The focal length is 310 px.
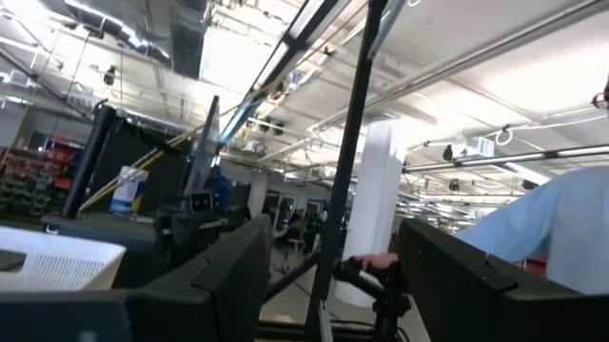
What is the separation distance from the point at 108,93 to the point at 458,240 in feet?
19.52

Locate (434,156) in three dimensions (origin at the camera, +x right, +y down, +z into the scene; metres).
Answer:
(2.304, -0.335, 5.558)

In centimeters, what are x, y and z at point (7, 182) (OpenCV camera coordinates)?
(-375.7, 10.2, 382.1)

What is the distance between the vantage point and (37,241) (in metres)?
0.40

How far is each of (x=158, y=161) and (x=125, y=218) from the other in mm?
298

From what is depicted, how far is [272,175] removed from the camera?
5.64 m

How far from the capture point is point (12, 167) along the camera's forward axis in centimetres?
389.7

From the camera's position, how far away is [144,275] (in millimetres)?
957

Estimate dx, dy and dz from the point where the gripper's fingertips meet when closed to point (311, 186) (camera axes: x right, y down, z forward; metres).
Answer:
(0.074, 0.198, 5.516)

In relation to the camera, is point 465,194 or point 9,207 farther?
point 465,194

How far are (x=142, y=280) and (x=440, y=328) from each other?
3.515ft

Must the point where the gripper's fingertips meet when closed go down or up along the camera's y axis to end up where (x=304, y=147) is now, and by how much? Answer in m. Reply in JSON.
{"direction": "up", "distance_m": 0.521}

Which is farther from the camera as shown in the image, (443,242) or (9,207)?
(9,207)

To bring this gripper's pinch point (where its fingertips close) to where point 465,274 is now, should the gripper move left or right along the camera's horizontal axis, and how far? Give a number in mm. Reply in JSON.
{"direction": "right", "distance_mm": 25}

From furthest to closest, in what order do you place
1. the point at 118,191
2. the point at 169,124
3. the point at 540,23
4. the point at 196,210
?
the point at 169,124 → the point at 540,23 → the point at 118,191 → the point at 196,210

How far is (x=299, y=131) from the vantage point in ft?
18.83

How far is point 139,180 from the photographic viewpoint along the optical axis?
136.5 cm

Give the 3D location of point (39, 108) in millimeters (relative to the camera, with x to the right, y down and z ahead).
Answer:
(-3947, -975, 4493)

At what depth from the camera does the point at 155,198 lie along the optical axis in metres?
1.42

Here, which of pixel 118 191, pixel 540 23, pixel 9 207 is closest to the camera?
pixel 118 191

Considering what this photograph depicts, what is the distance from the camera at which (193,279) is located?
0.201ft

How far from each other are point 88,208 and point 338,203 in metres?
1.01

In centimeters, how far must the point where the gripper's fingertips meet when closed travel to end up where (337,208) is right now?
81.2

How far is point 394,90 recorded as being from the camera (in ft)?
13.14

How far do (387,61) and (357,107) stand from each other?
3101mm

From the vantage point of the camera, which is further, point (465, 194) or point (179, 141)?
point (465, 194)

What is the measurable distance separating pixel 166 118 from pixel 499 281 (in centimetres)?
586.6
